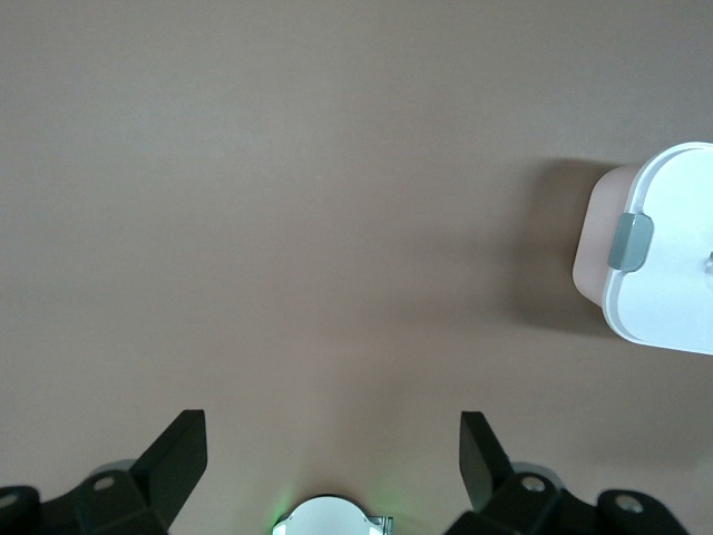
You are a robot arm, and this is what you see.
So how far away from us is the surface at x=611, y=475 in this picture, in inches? 28.6 inches.
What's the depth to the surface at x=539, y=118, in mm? 605 millimetres.
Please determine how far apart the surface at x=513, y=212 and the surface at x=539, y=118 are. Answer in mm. 135 millimetres.
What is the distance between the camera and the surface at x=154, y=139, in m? 0.605 metres.
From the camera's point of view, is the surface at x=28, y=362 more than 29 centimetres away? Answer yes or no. Yes.
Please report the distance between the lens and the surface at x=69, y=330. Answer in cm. 66.1 centimetres.
